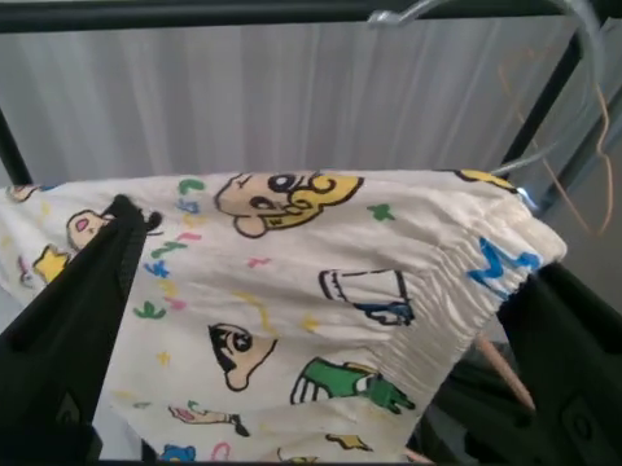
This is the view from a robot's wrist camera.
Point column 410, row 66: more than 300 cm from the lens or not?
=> Nope.
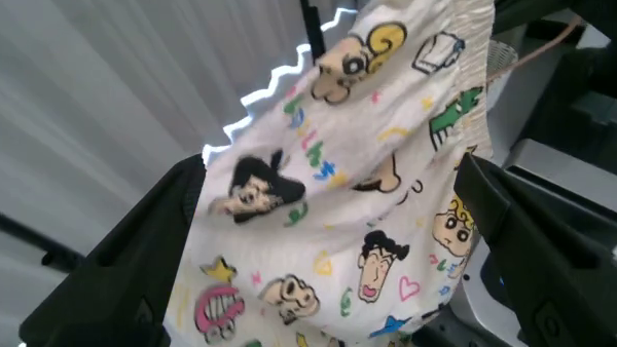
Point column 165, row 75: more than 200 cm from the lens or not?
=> Nope.
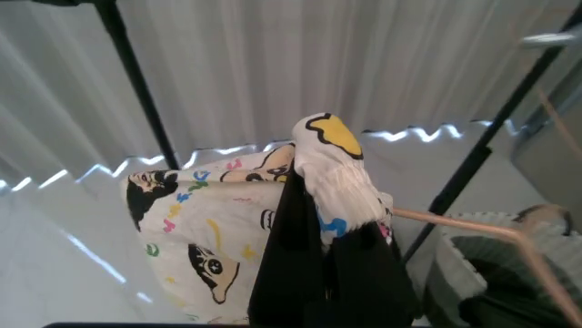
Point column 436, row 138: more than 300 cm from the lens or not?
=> Nope.
